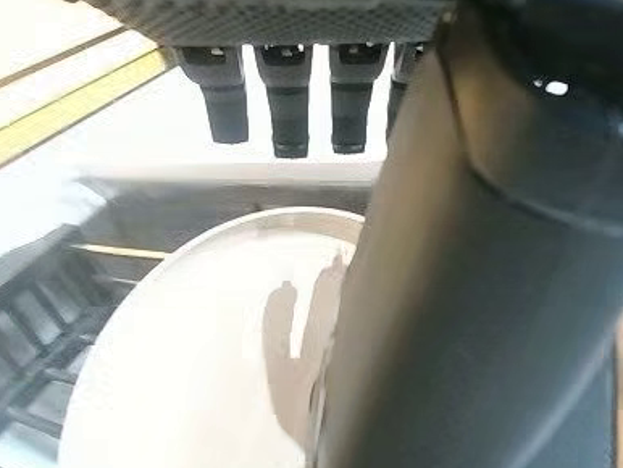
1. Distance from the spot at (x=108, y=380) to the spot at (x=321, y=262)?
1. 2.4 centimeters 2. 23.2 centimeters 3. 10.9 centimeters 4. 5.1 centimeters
3
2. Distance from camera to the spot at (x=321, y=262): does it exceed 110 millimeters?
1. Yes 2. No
1
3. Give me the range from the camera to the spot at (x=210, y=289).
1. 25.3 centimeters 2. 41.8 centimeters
1
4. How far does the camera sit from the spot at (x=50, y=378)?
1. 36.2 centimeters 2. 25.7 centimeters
1
